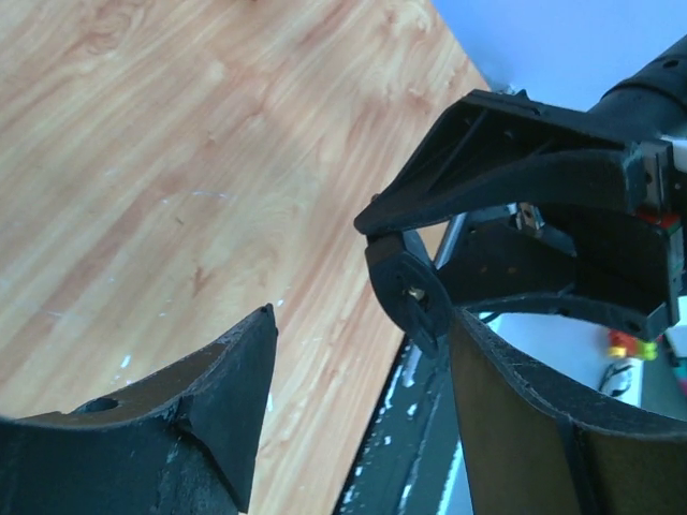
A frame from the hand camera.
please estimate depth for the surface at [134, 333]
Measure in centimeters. 32 centimeters
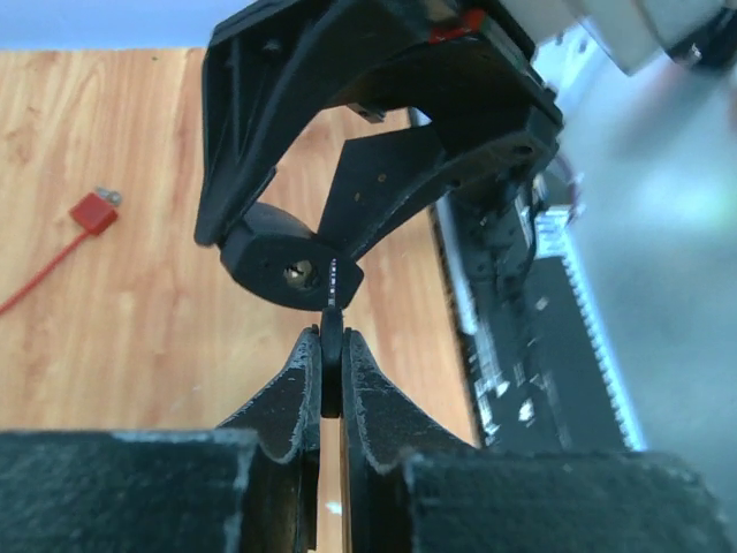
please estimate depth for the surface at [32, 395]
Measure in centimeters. 39 centimeters
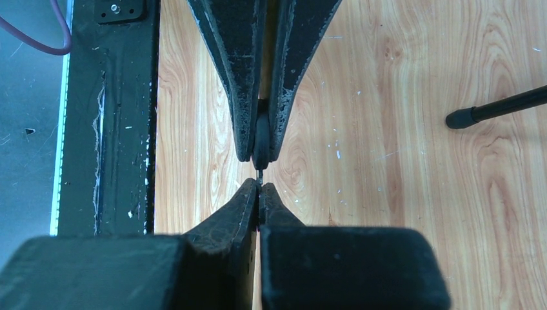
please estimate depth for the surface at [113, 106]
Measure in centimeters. 34 centimeters
